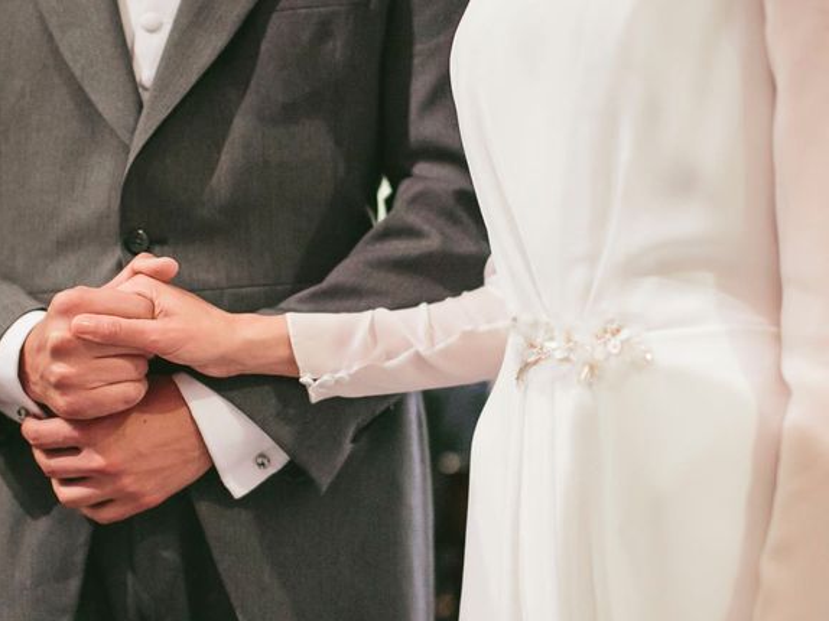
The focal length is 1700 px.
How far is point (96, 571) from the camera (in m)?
1.701
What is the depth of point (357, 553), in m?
1.699
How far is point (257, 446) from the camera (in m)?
1.647
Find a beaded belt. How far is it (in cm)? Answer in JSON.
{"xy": [579, 348], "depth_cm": 138.0}
